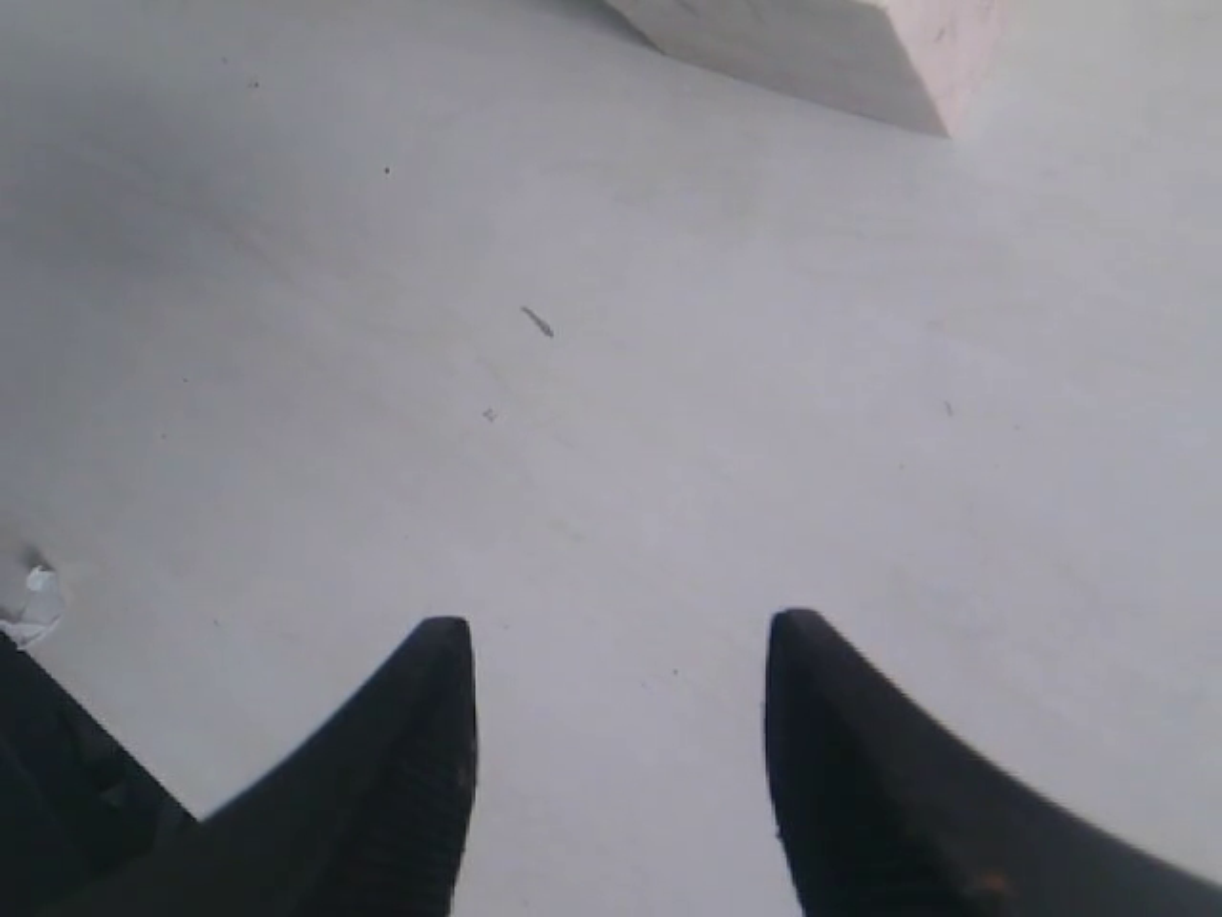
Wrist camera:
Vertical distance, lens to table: 23.5 centimetres.
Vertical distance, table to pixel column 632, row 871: 0.0 centimetres.
